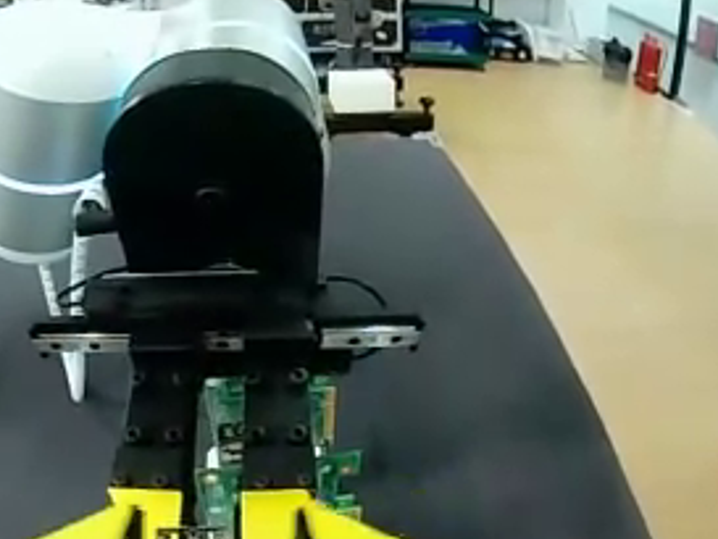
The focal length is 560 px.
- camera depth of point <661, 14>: 360.9 centimeters
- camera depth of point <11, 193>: 25.1 centimeters
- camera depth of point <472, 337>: 47.6 centimeters
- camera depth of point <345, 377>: 43.4 centimeters
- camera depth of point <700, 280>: 182.6 centimeters
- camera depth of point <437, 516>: 33.5 centimeters
